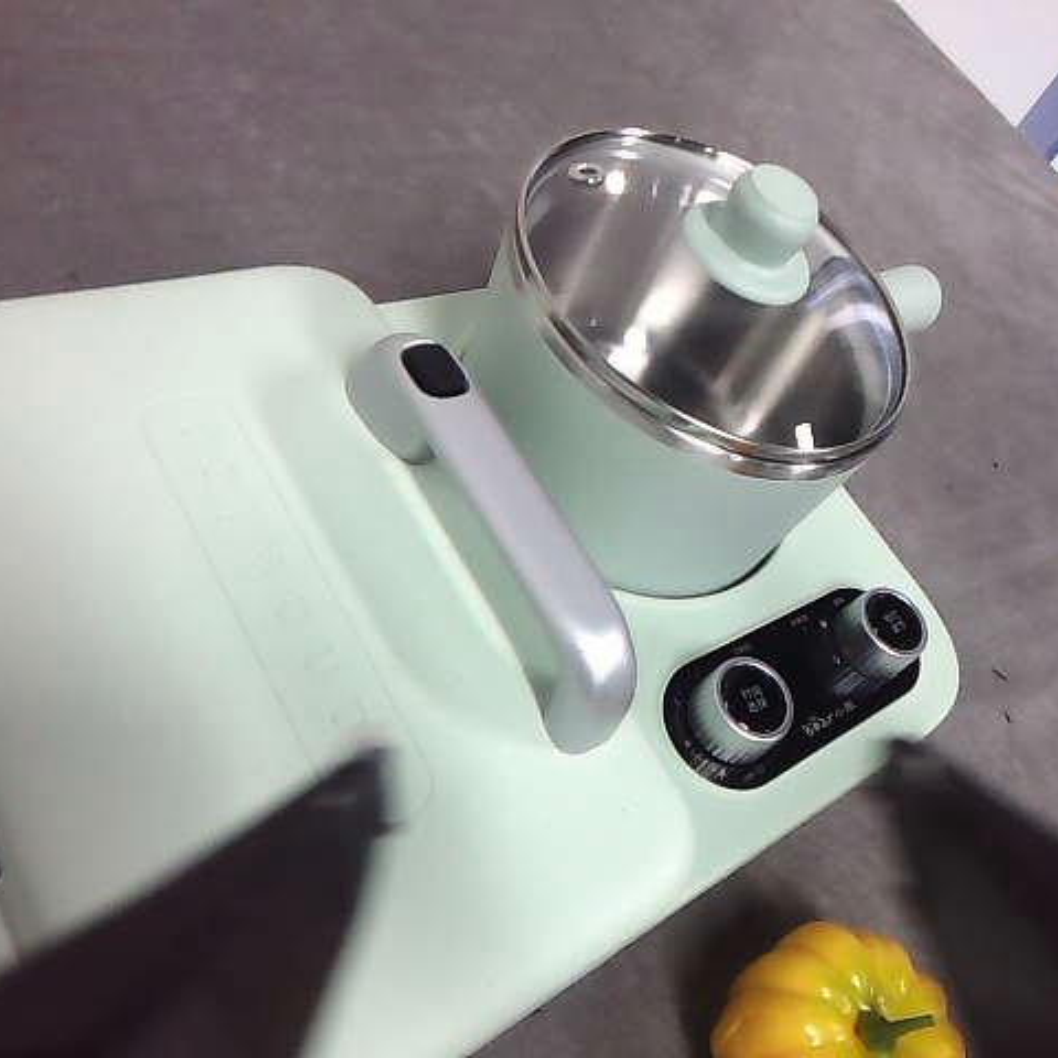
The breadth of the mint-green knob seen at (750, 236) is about 41 millimetres.
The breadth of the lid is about 100 millimetres.
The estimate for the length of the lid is 152 millimetres.
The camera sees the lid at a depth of 334 millimetres.
